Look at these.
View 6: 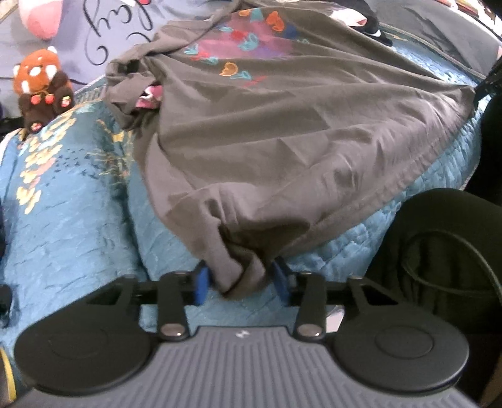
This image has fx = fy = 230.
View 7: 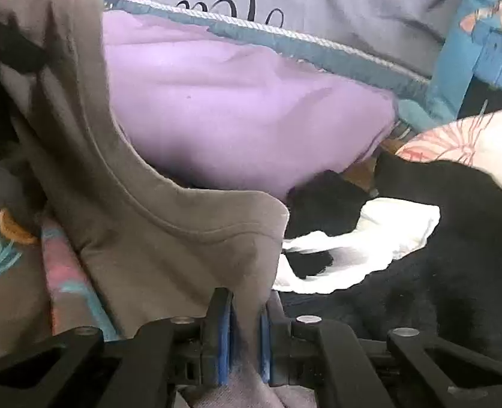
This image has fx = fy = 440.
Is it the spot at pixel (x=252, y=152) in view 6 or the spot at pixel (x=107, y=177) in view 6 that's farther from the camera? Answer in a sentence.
That's the spot at pixel (x=107, y=177) in view 6.
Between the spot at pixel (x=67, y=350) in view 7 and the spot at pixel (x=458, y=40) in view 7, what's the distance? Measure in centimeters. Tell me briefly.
~53.1 cm
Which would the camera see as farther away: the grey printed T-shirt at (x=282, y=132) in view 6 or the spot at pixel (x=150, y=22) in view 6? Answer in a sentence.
I'd go with the spot at pixel (x=150, y=22) in view 6.
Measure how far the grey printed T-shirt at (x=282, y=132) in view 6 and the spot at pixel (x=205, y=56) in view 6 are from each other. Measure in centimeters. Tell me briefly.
approx 24.6 cm
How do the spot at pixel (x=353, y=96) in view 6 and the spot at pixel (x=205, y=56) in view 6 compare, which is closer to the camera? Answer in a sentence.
The spot at pixel (x=353, y=96) in view 6 is nearer the lens.
